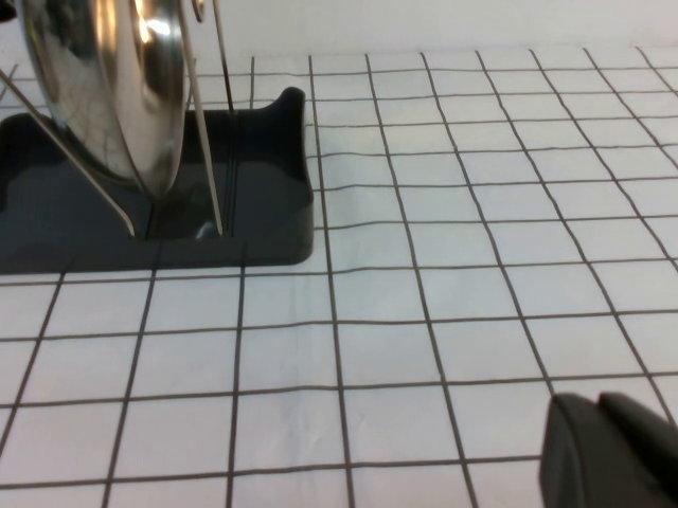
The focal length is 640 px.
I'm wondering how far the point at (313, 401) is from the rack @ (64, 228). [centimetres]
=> about 20.0cm
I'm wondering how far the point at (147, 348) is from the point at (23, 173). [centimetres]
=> about 18.9cm
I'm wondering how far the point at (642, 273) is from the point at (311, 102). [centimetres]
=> about 28.1cm
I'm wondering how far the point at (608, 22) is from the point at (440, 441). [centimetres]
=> about 47.8cm
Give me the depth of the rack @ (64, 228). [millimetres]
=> about 395mm
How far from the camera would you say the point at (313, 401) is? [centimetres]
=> about 30.4cm
